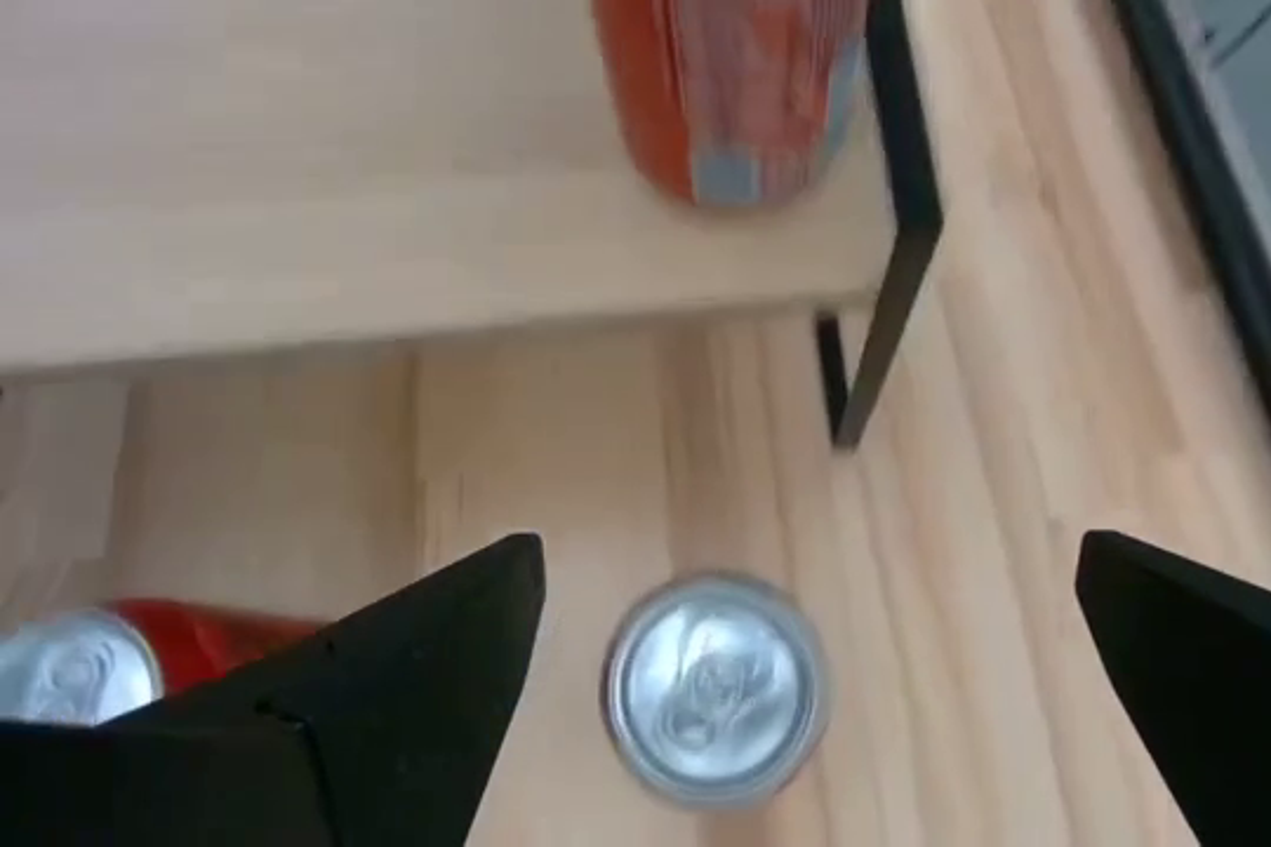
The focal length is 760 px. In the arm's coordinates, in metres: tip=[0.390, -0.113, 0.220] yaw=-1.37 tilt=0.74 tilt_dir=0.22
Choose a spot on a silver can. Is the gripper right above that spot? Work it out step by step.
Silver can: at (714, 681)
Spot straight below the gripper: (789, 644)
Offset right in the image ≈ -0.020 m
Offset up in the image ≈ -0.010 m
Image right, in the arm's axes = (cos(yaw), sin(yaw)) = (cos(-1.37), sin(-1.37)) = (0.199, -0.980)
Image up, in the arm's axes = (-sin(yaw), cos(yaw)) = (0.980, 0.199)
Move = offset right × image right + offset up × image up = -0.020 × (0.199, -0.980) + (-0.010) × (0.980, 0.199) = (-0.014, 0.018) m
Target = tip + move = (0.390, -0.113) + (-0.014, 0.018) = (0.376, -0.095) m
Distance to move = √((-0.014)² + 0.018²) = 0.023 m
Lined up (within 0.02 m)? 0.023 ≥ 0.02, so no
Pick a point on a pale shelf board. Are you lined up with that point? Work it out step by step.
Pale shelf board: at (307, 172)
Spot straight below the gripper: (789, 644)
Offset right in the image ≈ -0.146 m
Offset up in the image ≈ 0.135 m
Image right, in the arm's axes = (cos(yaw), sin(yaw)) = (cos(-1.37), sin(-1.37)) = (0.199, -0.980)
Image up, in the arm's axes = (-sin(yaw), cos(yaw)) = (0.980, 0.199)
Move = offset right × image right + offset up × image up = -0.146 × (0.199, -0.980) + 0.135 × (0.980, 0.199) = (0.103, 0.170) m
Target = tip + move = (0.390, -0.113) + (0.103, 0.170) = (0.493, 0.057) m
Distance to move = √(0.103² + 0.170²) = 0.199 m
Lined up (within 0.02 m)? 0.199 ≥ 0.02, so no
